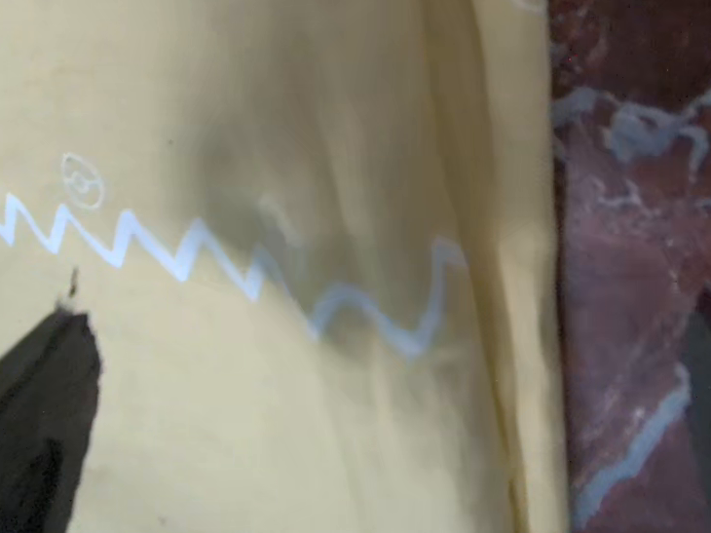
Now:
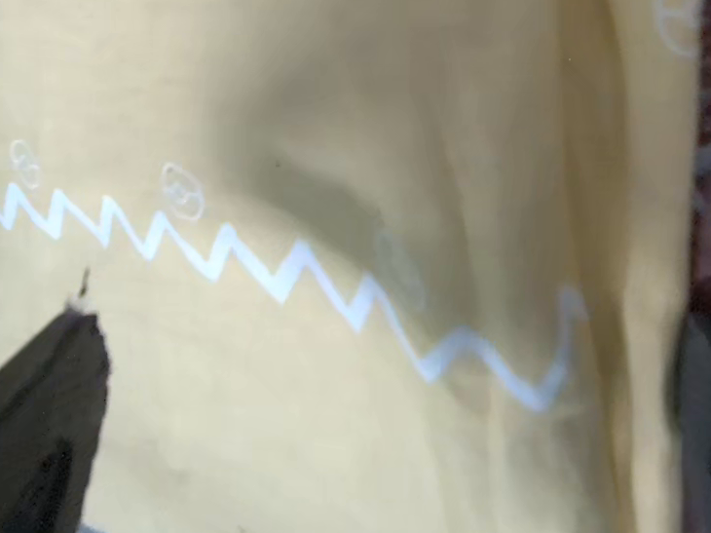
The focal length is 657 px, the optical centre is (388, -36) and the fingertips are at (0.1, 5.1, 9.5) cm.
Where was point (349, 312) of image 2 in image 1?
[246, 284]
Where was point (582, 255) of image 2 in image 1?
[458, 208]
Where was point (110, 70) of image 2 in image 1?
[5, 63]
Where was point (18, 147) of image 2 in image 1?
out of view
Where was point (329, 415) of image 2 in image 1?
[240, 391]
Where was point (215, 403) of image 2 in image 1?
[128, 394]
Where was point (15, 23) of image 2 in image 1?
out of view
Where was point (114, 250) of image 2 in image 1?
[20, 249]
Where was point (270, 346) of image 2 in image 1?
[175, 328]
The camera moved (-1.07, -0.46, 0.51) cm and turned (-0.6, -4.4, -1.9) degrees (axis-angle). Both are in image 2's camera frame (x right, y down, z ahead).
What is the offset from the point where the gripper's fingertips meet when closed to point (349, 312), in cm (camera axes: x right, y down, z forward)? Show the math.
Same point in image 1: (246, 284)
Lens distortion: small
With the camera's turn undone = (246, 284) rotated by (0.6, 4.4, 1.9) degrees = (288, 267)
Parallax in x = 288 - 349 = -61 px
Pixels from centre = 288 - 388 = -100 px
Depth = (focal length * move right - pixels from centre * move ahead) / parallax = (657 * (-1.07) - (-100) * 0.51) / (-61) = (-702.99 - (-51)) / (-61) = -651.99 / (-61) = 10.7 cm
Right of the camera ≈ -0.6 cm
Down from the camera ≈ 5.3 cm
From the fingertips = (right, down, depth) - fingertips = (-0.6, 5.3, 10.7) - (0.1, 5.1, 9.5) = (-0.7, 0.2, 1.2) cm
Would closing now pinch that exact spot? maybe
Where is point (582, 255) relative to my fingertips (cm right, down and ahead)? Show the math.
Same point in image 1: (458, 208)
Lens distortion: small
With the camera's turn undone = (458, 208) rotated by (0.6, 4.4, 1.9) degrees = (501, 206)
Parallax in x = 501 - 582 = -81 px
Pixels from centre = 501 - 388 = 113 px
Depth = (focal length * move right - pixels from centre * move ahead) / parallax = (657 * (-1.07) - 113 * 0.51) / (-81) = (-702.99 - 57.63) / (-81) = -760.62 / (-81) = 9.4 cm
Right of the camera ≈ 2.8 cm
Down from the camera ≈ 3.9 cm
From the fingertips = (right, down, depth) - fingertips = (2.8, 3.9, 9.4) - (0.1, 5.1, 9.5) = (2.7, -1.2, -0.1) cm
Would closing now pinch that exact spot? maybe
